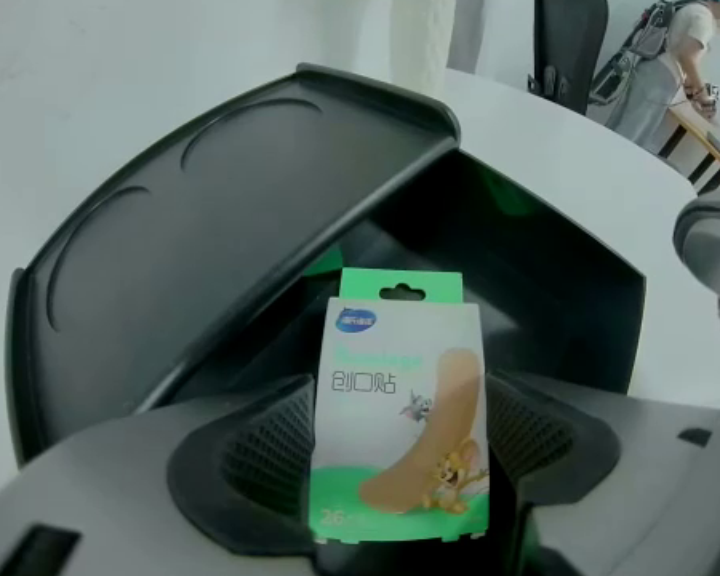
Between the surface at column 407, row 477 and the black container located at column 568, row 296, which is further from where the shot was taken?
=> black container located at column 568, row 296
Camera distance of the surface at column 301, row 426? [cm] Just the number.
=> 8.1
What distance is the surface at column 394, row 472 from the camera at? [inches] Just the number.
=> 3.3
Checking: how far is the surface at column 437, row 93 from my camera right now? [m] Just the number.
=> 0.240
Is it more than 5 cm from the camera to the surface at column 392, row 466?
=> Yes
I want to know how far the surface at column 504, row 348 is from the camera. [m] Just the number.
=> 0.118
